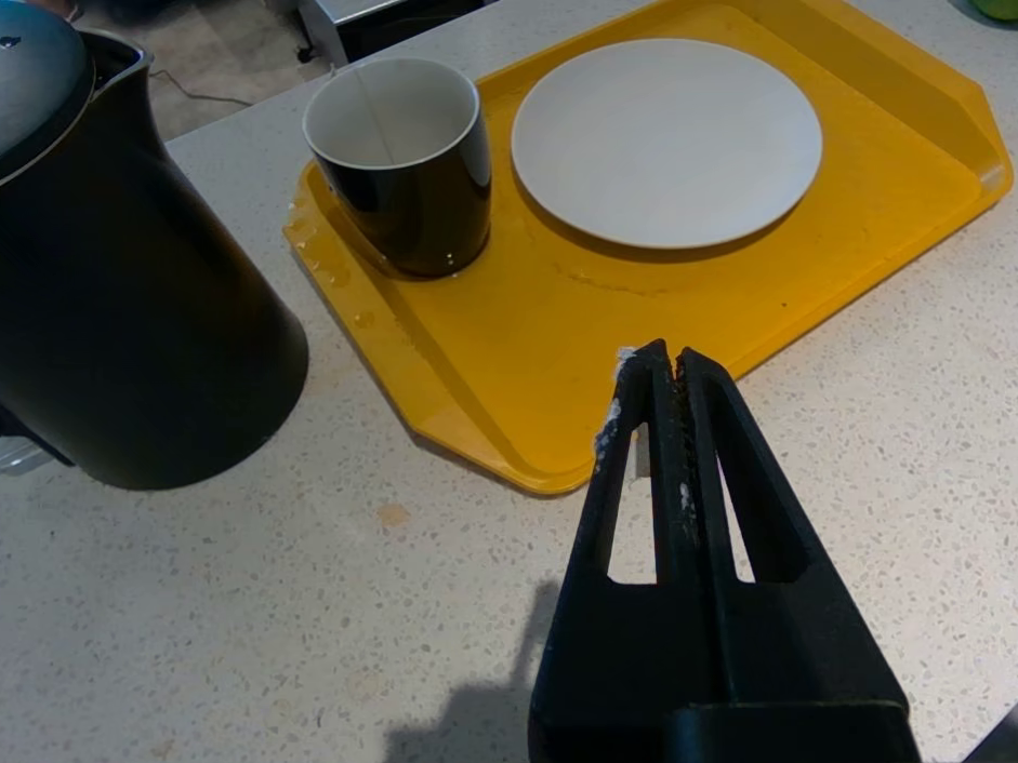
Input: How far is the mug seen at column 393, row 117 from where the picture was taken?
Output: about 41.2 cm
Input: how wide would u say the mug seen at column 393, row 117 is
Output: about 8.7 cm
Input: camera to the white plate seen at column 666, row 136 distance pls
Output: about 49.2 cm
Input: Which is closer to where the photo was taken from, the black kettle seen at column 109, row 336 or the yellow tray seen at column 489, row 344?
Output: the black kettle
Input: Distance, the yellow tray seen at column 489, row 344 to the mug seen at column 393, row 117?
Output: about 14.4 cm
